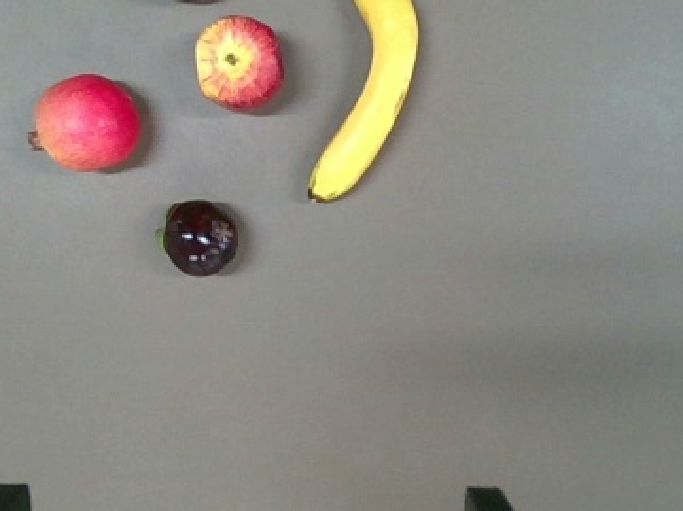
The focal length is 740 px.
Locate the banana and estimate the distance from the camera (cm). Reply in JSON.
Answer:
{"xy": [371, 74], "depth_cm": 56.7}

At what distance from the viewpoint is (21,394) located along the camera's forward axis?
0.63 meters

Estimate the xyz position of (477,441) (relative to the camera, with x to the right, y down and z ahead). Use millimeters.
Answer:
(114, 157, 629)

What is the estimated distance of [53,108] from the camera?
1.756ft

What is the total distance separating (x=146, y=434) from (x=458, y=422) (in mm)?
269

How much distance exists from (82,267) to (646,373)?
48.1 centimetres

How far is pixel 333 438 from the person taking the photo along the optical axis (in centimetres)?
63.0

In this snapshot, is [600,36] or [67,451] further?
[67,451]

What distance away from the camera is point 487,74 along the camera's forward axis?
0.60 metres

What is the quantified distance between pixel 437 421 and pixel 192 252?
251 millimetres

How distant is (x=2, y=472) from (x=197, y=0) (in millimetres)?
445

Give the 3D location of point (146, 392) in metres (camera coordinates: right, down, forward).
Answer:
(-0.169, 0.119, 0.627)

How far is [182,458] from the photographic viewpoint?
2.077ft

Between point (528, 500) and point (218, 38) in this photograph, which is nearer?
point (218, 38)

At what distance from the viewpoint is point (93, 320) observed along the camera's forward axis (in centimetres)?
62.0

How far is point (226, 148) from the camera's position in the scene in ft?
1.98

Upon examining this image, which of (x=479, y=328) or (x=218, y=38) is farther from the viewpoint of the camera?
(x=479, y=328)

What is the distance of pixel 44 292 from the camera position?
24.33 inches

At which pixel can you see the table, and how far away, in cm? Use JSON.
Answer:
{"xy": [629, 352], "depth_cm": 61.9}
